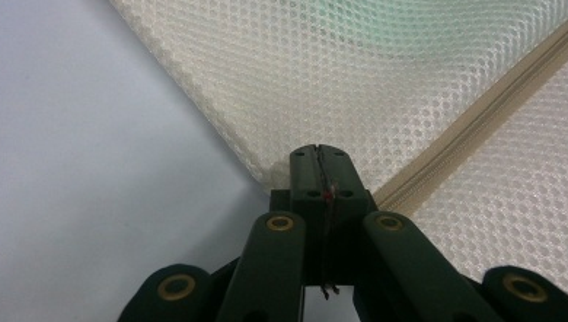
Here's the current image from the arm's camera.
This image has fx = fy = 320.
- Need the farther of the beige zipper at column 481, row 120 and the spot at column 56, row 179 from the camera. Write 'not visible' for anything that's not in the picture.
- The beige zipper at column 481, row 120.
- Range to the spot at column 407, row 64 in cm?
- 14.1 centimeters.
